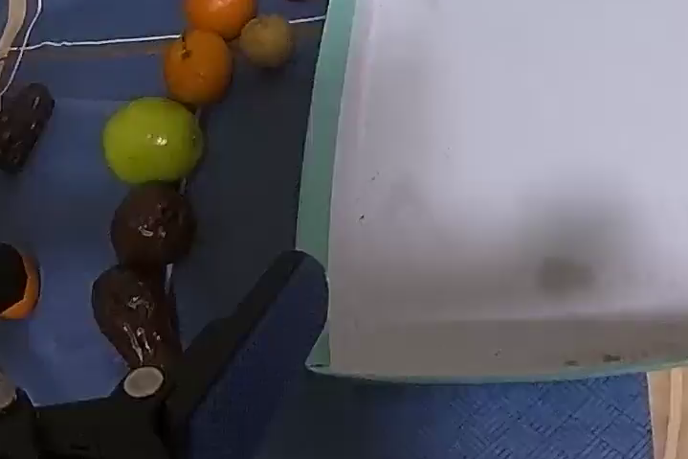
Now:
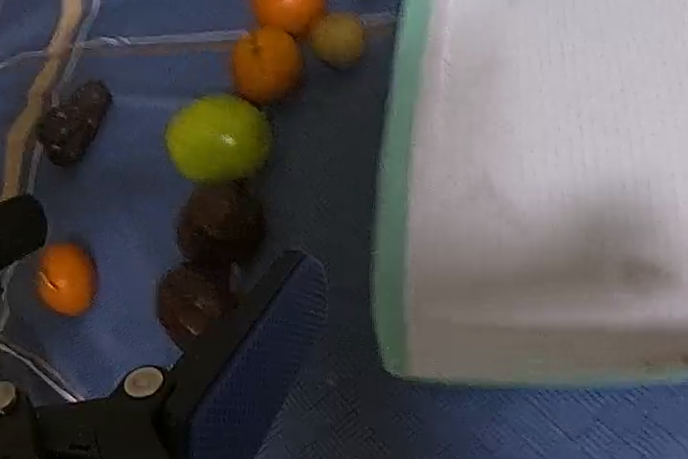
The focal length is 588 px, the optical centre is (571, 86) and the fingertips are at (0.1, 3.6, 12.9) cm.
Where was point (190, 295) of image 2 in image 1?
[125, 297]
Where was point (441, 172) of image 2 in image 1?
[364, 173]
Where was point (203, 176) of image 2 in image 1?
[137, 179]
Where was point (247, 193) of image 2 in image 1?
[178, 195]
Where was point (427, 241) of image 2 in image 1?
[350, 241]
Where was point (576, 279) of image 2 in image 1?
[497, 278]
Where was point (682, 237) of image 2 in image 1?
[602, 235]
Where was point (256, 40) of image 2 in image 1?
[187, 44]
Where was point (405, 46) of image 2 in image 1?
[330, 48]
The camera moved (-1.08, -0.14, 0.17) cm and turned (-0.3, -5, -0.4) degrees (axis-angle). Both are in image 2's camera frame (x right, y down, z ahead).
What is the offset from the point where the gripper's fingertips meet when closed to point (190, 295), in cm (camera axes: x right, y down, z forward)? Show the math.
Match in image 1: (125, 297)
Lens distortion: too large to triangulate
Estimated depth ≈ 17.7 cm
Right of the camera ≈ -14.3 cm
Down from the camera ≈ 7.9 cm
From the fingertips = (right, down, depth) − fingertips = (-14.3, 7.9, 17.7) − (0.1, 3.6, 12.9) = (-14.4, 4.3, 4.8) cm
Between the fingers? no
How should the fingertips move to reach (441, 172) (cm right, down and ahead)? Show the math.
Match in image 1: (364, 173)
Lens distortion: too large to triangulate
Estimated depth ≈ 21.7 cm
Right of the camera ≈ -4.9 cm
Down from the camera ≈ 3.3 cm
From the fingertips = (right, down, depth) − fingertips = (-4.9, 3.3, 21.7) − (0.1, 3.6, 12.9) = (-5.0, -0.3, 8.8) cm
Between the fingers? no
